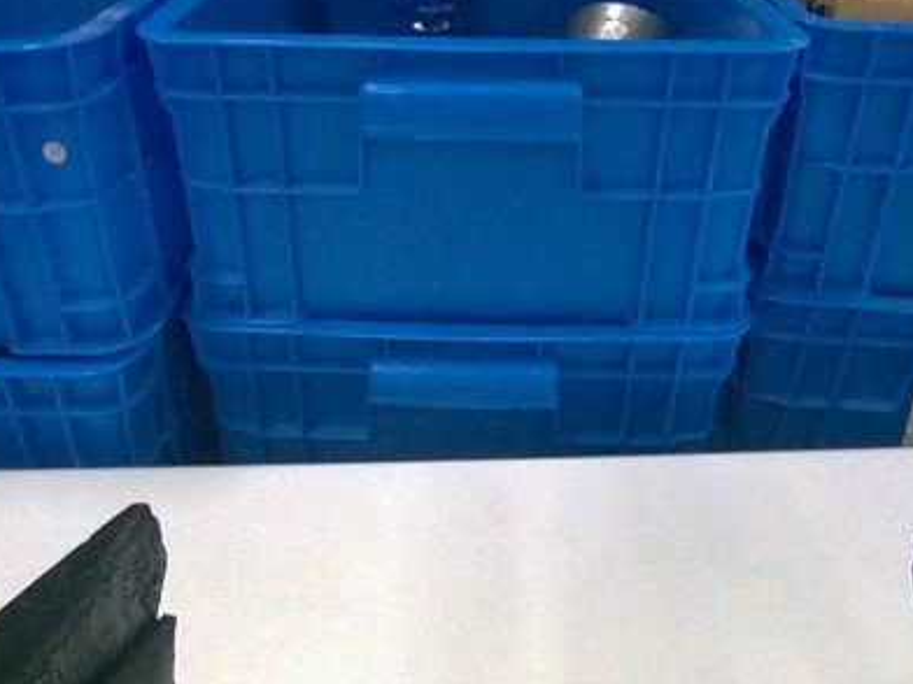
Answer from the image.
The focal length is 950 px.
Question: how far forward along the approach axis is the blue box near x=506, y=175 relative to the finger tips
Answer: about 36.1 cm

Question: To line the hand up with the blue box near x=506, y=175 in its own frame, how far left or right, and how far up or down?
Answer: right 0.9 cm; down 10.9 cm

